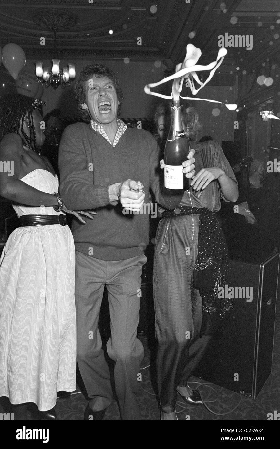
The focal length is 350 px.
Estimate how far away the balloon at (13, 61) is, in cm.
370.5
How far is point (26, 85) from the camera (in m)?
3.559
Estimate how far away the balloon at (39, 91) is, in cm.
387.4
